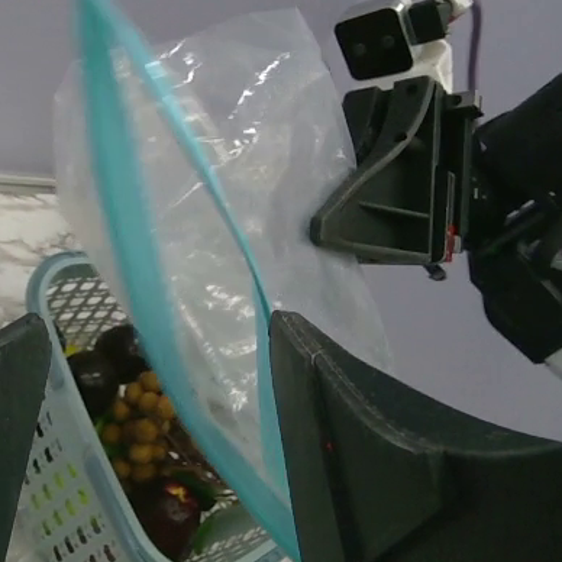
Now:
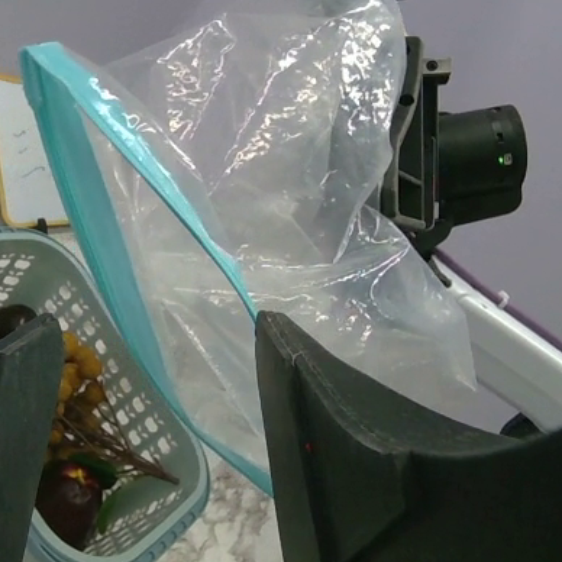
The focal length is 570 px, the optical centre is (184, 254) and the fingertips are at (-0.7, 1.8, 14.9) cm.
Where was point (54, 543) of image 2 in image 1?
[153, 555]
